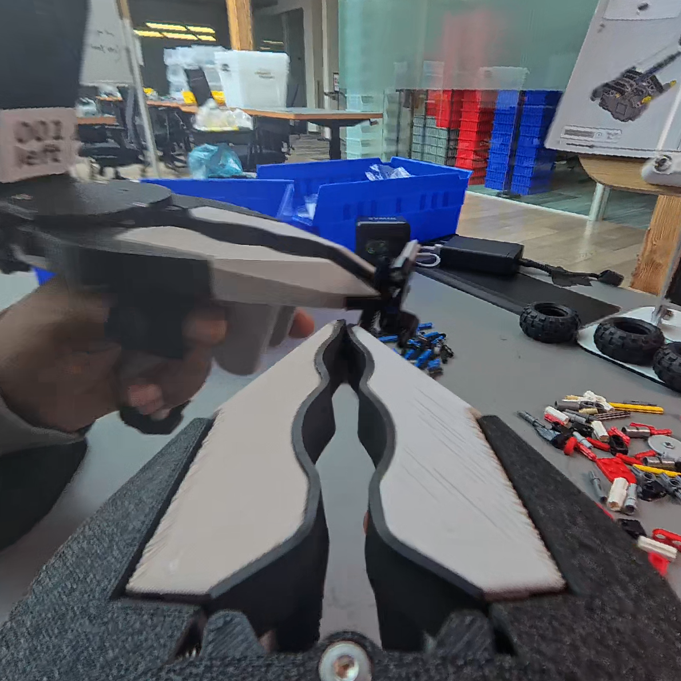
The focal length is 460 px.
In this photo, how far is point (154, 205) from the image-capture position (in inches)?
8.25

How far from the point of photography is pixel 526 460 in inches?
3.25

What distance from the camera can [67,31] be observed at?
0.616 feet

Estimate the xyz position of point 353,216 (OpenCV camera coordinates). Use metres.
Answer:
(0.020, -0.171, 0.667)

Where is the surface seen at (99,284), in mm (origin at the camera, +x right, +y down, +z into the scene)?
(-87, -19, 170)

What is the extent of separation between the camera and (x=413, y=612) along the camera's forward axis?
0.071 meters

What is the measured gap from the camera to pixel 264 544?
6.8cm

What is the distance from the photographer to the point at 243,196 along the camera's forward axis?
0.659 metres

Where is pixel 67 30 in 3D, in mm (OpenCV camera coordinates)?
(-104, -117, 187)

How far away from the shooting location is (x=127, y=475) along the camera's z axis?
0.956ft

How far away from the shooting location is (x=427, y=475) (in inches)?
3.14

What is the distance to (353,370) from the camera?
12.4 cm
